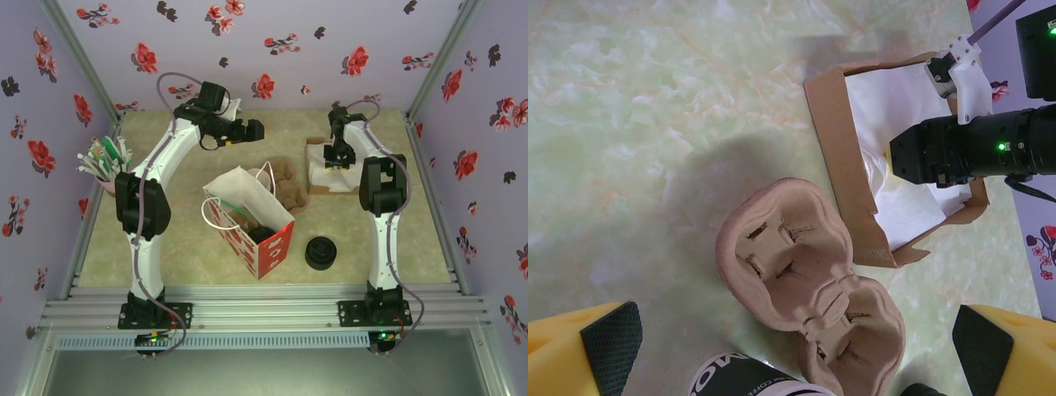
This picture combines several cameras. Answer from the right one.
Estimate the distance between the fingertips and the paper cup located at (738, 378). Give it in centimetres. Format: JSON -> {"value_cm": 15.6}
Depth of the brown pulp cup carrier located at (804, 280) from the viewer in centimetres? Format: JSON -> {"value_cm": 27.6}
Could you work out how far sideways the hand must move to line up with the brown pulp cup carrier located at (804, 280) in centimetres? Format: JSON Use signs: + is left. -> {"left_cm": -0.7}
